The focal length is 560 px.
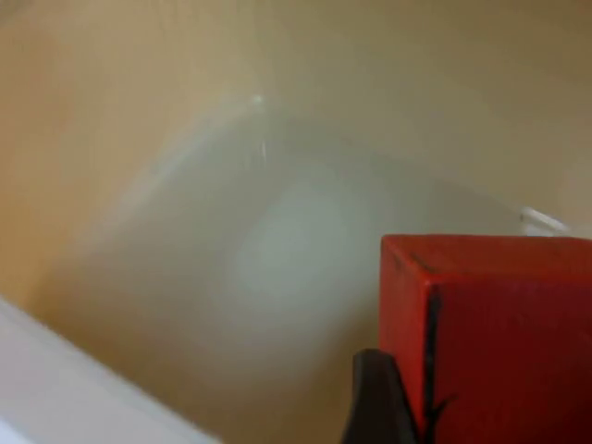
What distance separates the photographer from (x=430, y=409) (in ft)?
0.284

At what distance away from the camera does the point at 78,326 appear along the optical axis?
0.281 meters

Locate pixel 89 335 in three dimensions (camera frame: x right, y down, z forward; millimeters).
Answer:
(-101, 48, 278)

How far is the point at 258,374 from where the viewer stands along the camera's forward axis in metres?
0.269

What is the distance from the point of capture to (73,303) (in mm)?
288

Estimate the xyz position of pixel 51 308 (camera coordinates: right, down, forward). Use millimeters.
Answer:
(-122, 35, 285)

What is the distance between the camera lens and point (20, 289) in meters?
0.284

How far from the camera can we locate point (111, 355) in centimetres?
27.3

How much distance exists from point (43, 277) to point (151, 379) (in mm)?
81

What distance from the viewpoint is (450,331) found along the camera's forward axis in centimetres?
8.9

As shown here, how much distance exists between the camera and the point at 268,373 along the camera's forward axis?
269mm

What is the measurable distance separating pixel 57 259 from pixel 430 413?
256 millimetres

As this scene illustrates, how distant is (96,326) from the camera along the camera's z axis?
281mm

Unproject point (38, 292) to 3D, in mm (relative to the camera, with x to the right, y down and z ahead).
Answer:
(-130, 28, 289)
